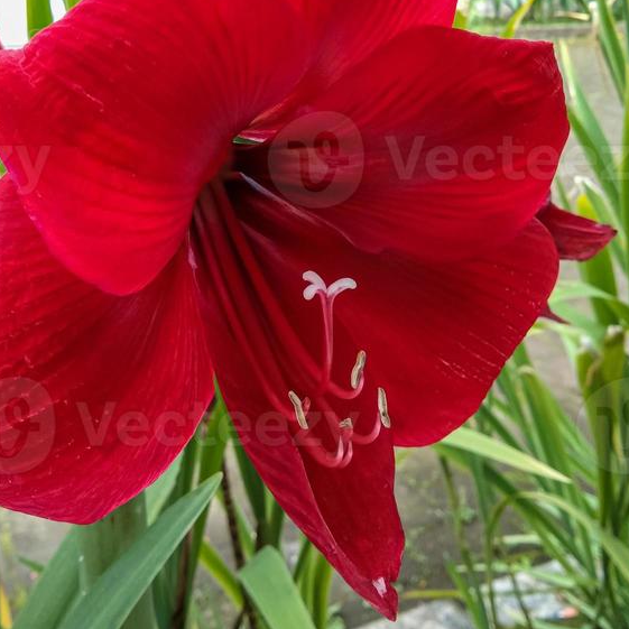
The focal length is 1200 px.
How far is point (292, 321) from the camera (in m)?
0.290
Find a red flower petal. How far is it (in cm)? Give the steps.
Pixel: (266, 415)
Edge pixels: (205, 203), (390, 617)
Apparent span = √((390 − 205)² + (617 − 203)²) = 453 px
Actual span ≈ 10.2 cm
Depth = focal length × actual span / apparent span = 1200 × 10.2 / 453 = 27.0 cm
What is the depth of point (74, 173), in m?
0.225
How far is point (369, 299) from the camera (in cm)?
28.7
